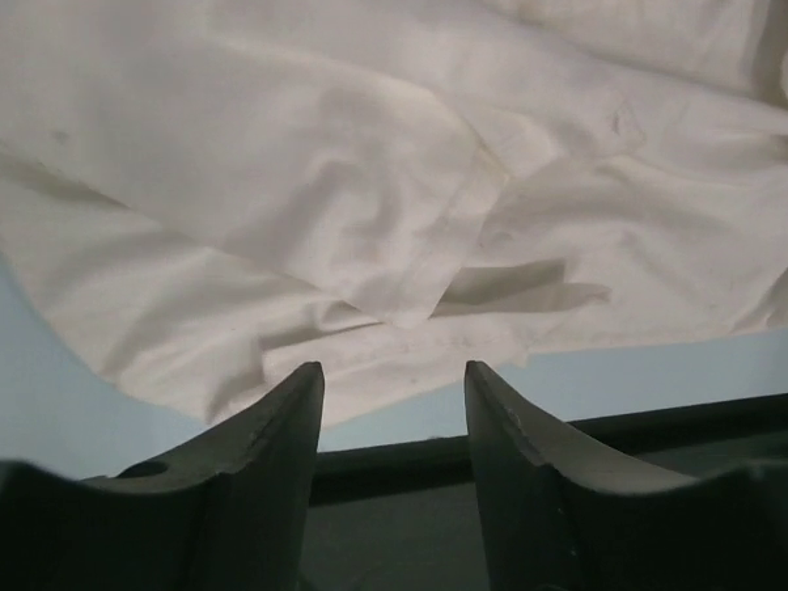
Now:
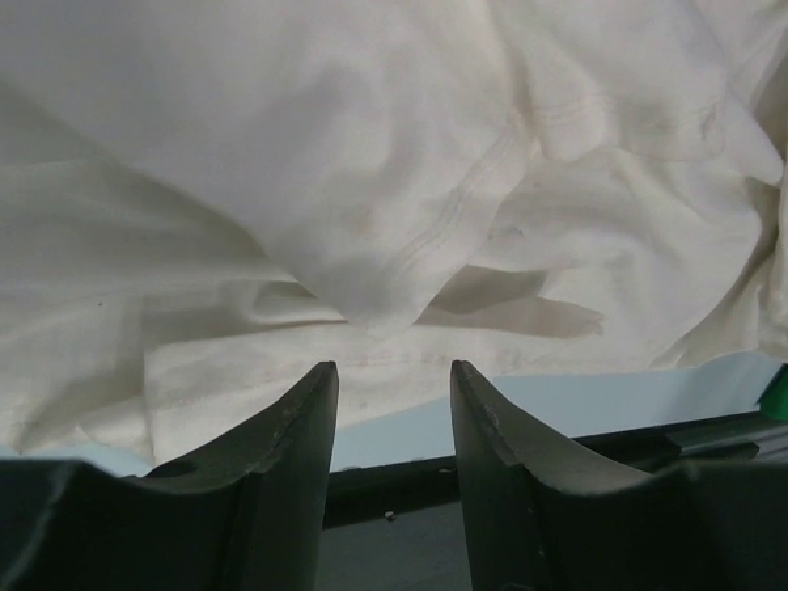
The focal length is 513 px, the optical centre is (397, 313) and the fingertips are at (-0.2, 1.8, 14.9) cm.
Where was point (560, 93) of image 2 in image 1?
[501, 133]
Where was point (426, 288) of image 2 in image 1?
[433, 291]
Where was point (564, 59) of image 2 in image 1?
[496, 110]
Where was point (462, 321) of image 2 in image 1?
[476, 310]
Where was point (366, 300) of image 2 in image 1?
[391, 306]
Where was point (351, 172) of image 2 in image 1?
[355, 224]
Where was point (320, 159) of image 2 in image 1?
[330, 220]
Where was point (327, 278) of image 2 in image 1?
[360, 295]
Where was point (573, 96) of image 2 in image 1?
[513, 132]
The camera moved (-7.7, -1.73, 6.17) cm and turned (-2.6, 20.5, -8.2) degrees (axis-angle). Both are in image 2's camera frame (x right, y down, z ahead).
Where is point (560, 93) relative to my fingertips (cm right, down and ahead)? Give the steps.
Same point in image 1: (501, 133)
Lens distortion: small
With the camera's turn undone = (501, 133) rotated by (2.6, -20.5, 8.2) degrees = (343, 113)
Parallax in x = 343 - 560 = -217 px
Pixels from centre = 343 - 397 = -54 px
Depth = (focal length × move right - pixels from centre × move ahead) / parallax = (513 × (-7.7) - (-54) × 6.17) / (-217) = (-3950.1 - (-333.18)) / (-217) = -3616.92 / (-217) = 16.7 cm
Right of the camera = (x - centre x) × depth / focal length = (560 - 397) × 16.7 / 513 = 5.3 cm
Down from the camera = (y - centre y) × depth / focal length = (93 - 313) × 16.7 / 513 = -7.2 cm
From the fingertips = (right, down, depth) - fingertips = (5.3, -7.2, 16.7) - (-0.2, 1.8, 14.9) = (5.5, -9.0, 1.8) cm
Is that point where the fingertips would close? no
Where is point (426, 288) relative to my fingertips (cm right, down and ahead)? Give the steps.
Same point in image 1: (433, 291)
Lens distortion: small
With the camera's turn undone = (433, 291) rotated by (2.6, -20.5, 8.2) degrees = (250, 258)
Parallax in x = 250 - 426 = -176 px
Pixels from centre = 250 - 397 = -147 px
Depth = (focal length × move right - pixels from centre × move ahead) / parallax = (513 × (-7.7) - (-147) × 6.17) / (-176) = (-3950.1 - (-906.99)) / (-176) = -3043.11 / (-176) = 17.3 cm
Right of the camera = (x - centre x) × depth / focal length = (426 - 397) × 17.3 / 513 = 1.0 cm
Down from the camera = (y - centre y) × depth / focal length = (288 - 313) × 17.3 / 513 = -0.8 cm
From the fingertips = (right, down, depth) - fingertips = (1.0, -0.8, 17.3) - (-0.2, 1.8, 14.9) = (1.2, -2.6, 2.4) cm
Is that point where the fingertips would close? no
